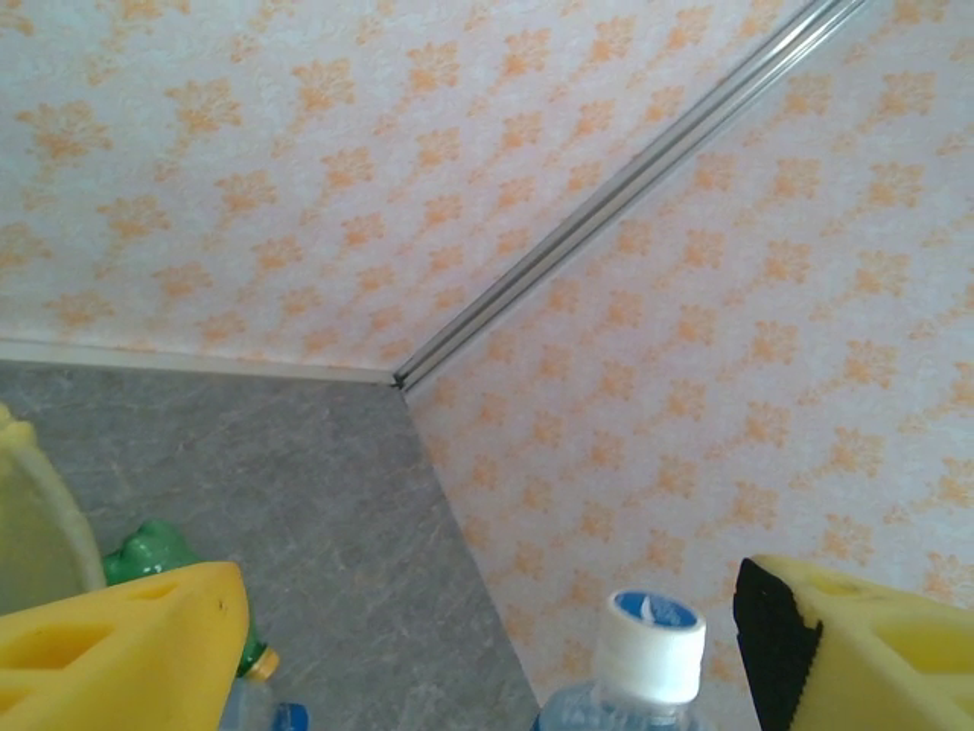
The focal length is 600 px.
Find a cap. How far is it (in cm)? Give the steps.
Position in the image: (650, 635)
Opposite edges: (599, 638), (700, 656)
Size in pixels = √((700 − 599)² + (656 − 638)²) = 103 px
Actual size ≈ 2.9 cm
Depth = focal length × actual size ÷ size in pixels = 600 × 2.9 ÷ 103 = 16.9 cm
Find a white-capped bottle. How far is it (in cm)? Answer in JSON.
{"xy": [644, 689], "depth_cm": 16.7}
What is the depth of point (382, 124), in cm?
54.3
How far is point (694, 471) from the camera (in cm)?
72.2
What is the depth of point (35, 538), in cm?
22.4
